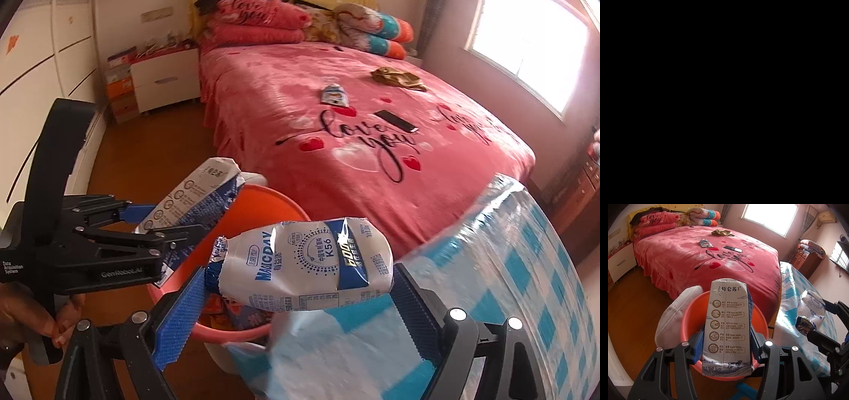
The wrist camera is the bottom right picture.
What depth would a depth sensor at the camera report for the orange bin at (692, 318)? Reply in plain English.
The estimated depth of the orange bin at (692, 318) from the camera is 206mm.
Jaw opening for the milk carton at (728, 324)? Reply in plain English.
Width-wise, the milk carton at (728, 324) comes in at 55mm.
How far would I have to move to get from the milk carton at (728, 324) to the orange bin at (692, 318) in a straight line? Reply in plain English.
The direct distance between the milk carton at (728, 324) and the orange bin at (692, 318) works out to 129mm.
